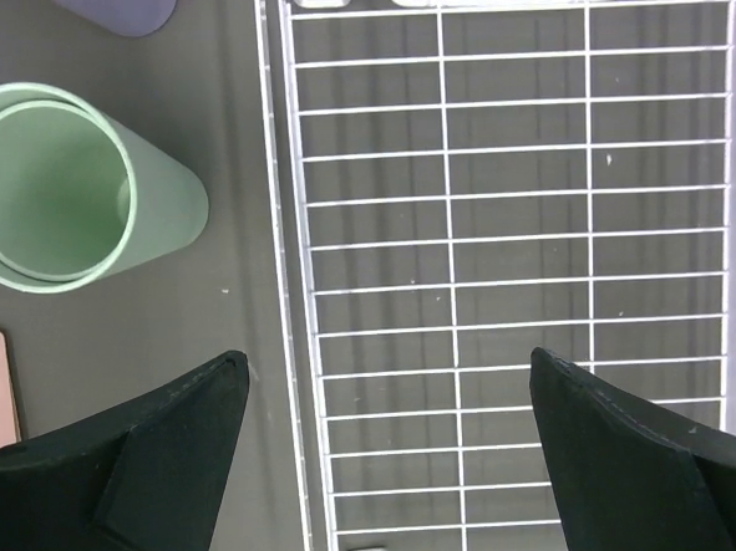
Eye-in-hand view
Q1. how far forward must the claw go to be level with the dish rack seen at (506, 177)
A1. Approx. 0.193 meters

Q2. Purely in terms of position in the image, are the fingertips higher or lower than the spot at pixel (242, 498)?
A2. Higher

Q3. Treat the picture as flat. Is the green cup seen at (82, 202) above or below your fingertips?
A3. Above

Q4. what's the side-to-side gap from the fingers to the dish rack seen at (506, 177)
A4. Right 0.080 meters

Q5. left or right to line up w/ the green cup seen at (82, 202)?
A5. Left

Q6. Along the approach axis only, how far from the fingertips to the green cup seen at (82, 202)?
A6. Approx. 0.153 meters

